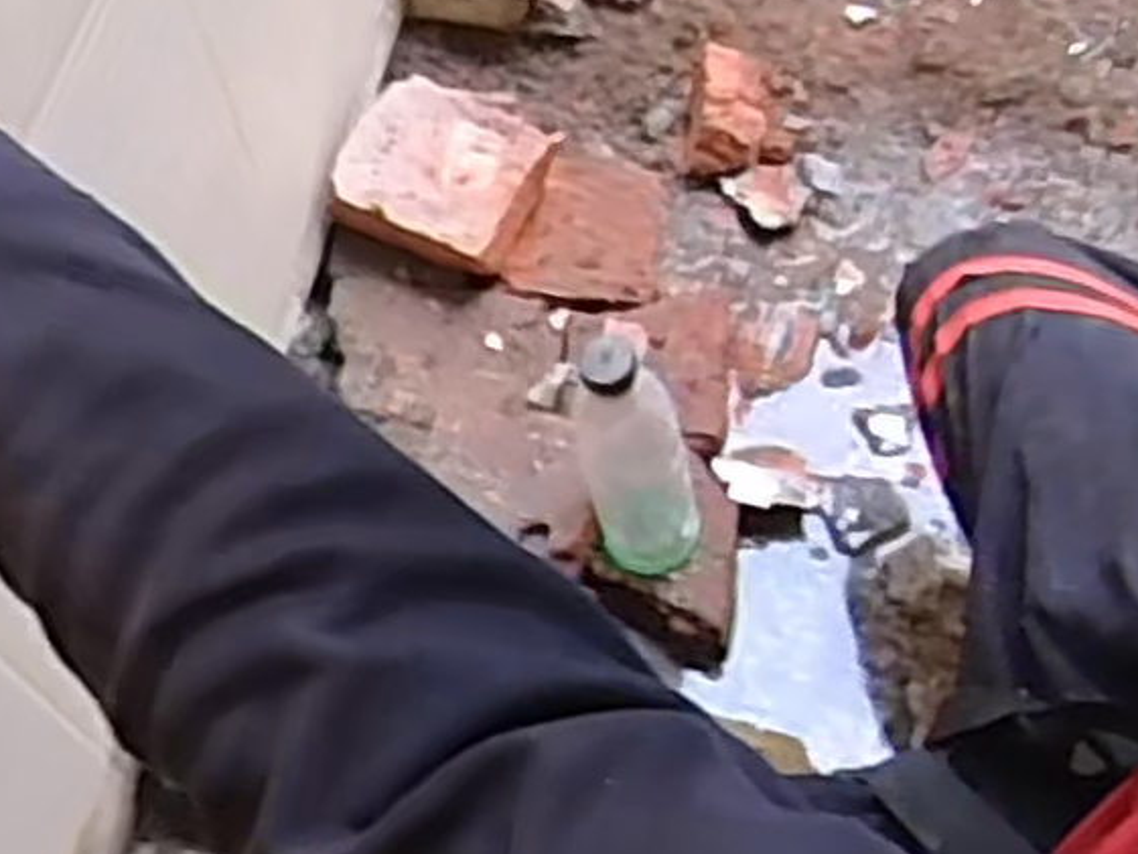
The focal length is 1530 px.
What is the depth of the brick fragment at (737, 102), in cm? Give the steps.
Edge pixels: (711, 41), (711, 181)
True size ~ 9.9 cm
Apparent size = 181 - 41 = 140 px
Distance from the camera = focal length * true size / apparent size = 1530 * 9.9 / 140 = 108.2 cm
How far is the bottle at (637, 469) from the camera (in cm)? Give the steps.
Edge pixels: (595, 336), (672, 575)
True size ~ 13.9 cm
Apparent size = sqrt((672 - 595)**2 + (575 - 336)**2) = 251 px
Distance from the camera = focal length * true size / apparent size = 1530 * 13.9 / 251 = 84.7 cm
